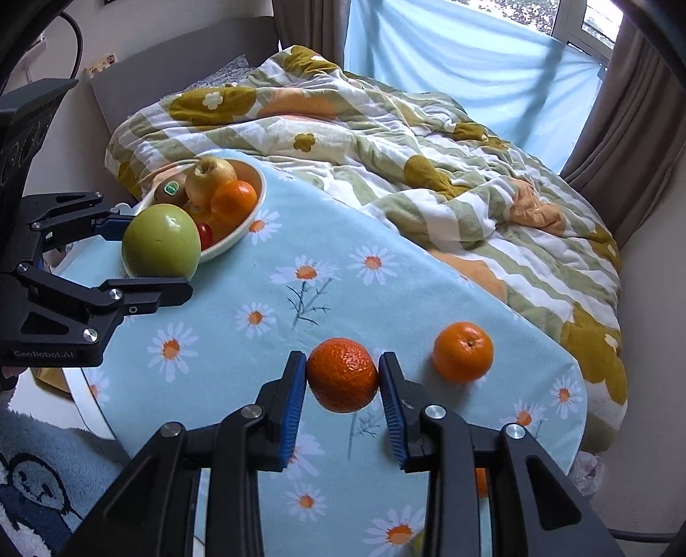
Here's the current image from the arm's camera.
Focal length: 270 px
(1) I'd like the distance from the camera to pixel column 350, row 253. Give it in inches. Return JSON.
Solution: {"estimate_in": 12.2}
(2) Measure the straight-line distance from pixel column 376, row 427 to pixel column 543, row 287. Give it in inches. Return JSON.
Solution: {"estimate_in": 20.3}
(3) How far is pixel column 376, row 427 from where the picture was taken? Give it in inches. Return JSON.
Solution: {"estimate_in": 8.3}
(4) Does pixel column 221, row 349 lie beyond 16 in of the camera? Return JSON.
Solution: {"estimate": false}
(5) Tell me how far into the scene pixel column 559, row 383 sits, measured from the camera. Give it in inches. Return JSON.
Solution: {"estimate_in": 9.1}
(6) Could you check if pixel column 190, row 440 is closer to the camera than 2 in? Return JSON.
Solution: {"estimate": false}
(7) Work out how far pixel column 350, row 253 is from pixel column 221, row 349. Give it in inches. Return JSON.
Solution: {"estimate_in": 6.9}
